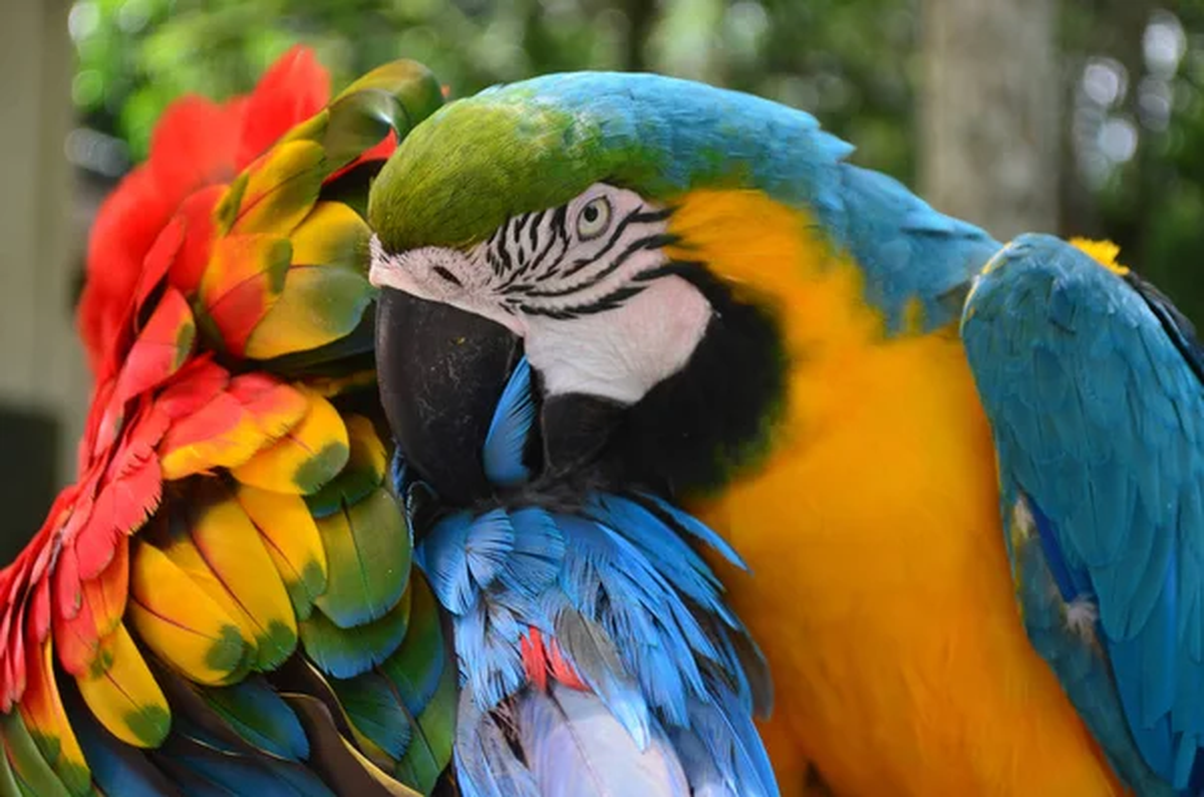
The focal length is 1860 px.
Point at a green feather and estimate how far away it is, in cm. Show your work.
Pixel: (364, 561)
Opposite edges: (352, 627), (378, 488)
Size in the image = √((378 - 352)² + (627 - 488)²) = 141 px
Physical size ≈ 3.7 cm
Distance from the camera = focal length · physical size / size in the image = 1860 · 3.7 / 141 = 48.8 cm
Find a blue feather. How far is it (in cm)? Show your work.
Pixel: (510, 430)
Opposite edges: (500, 486), (524, 358)
Size in the image = √((524 - 500)² + (486 - 358)²) = 130 px
Physical size ≈ 3.6 cm
Distance from the camera = focal length · physical size / size in the image = 1860 · 3.6 / 130 = 51.5 cm
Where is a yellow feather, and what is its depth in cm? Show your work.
Pixel: (247, 577)
Opposite edges: (209, 502), (285, 657)
Size in the image = √((285 - 209)² + (657 - 502)²) = 173 px
Physical size ≈ 4.5 cm
Distance from the camera = focal length · physical size / size in the image = 1860 · 4.5 / 173 = 48.4 cm
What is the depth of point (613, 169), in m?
0.50
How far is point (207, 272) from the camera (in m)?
0.53
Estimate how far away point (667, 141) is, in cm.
50.5
